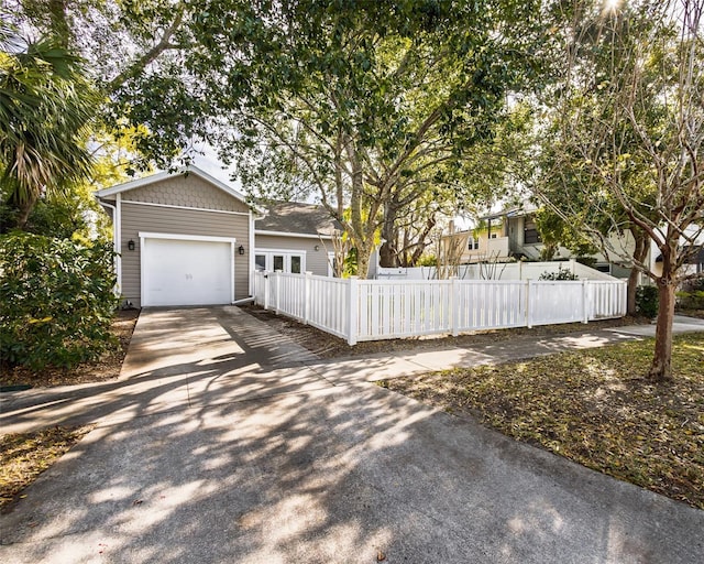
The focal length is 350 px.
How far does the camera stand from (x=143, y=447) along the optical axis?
9.55 feet

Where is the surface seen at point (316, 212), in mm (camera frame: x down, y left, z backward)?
(-3747, 1918, -19000)

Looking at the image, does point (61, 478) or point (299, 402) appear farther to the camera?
point (299, 402)

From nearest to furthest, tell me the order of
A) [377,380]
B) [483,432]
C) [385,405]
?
1. [483,432]
2. [385,405]
3. [377,380]

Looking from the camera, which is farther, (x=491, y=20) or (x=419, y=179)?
(x=419, y=179)

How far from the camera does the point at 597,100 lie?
19.5ft

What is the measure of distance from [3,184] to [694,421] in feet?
31.0

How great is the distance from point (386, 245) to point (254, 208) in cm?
836

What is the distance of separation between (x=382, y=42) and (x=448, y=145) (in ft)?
7.61

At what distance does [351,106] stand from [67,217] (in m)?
18.4

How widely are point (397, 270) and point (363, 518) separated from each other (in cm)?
1564

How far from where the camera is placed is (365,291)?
260 inches

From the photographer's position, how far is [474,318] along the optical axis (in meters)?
7.79

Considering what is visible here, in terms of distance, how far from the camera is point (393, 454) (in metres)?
2.85

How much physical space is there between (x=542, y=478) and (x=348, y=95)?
492cm

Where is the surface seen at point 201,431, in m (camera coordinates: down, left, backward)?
(1.35, 1.36, -3.21)

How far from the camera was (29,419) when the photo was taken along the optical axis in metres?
3.38

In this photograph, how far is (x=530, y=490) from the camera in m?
2.39

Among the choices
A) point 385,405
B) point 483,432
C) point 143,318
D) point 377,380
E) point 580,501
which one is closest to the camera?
point 580,501

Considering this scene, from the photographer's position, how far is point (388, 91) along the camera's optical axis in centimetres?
561

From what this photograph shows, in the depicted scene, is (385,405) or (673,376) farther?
(673,376)

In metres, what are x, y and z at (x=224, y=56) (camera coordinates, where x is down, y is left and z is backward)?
(-3.42, 1.93, -5.38)

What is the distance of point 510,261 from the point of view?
19750 mm
